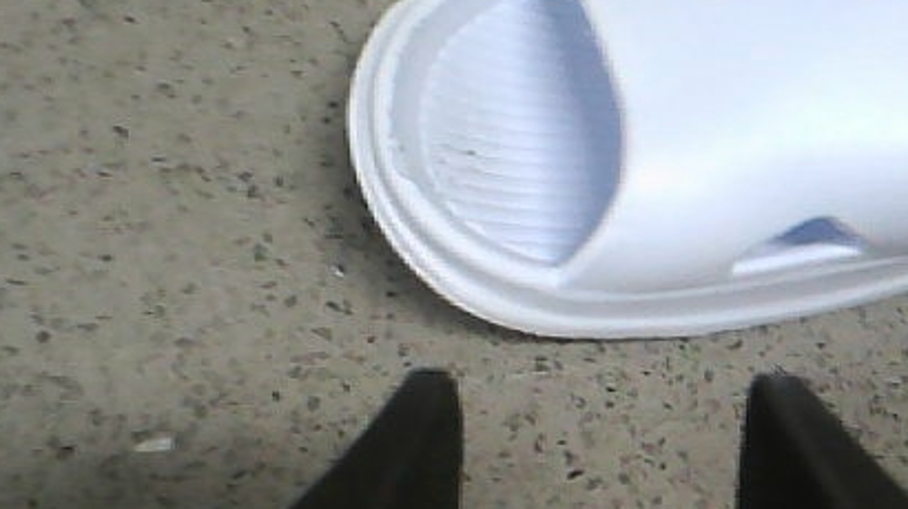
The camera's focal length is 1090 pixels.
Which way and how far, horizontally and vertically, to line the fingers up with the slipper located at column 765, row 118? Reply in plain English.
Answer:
3.3 centimeters to the right and 0.0 centimeters up, roughly.
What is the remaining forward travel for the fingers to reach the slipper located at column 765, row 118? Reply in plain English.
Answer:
Estimated 10.6 centimeters.
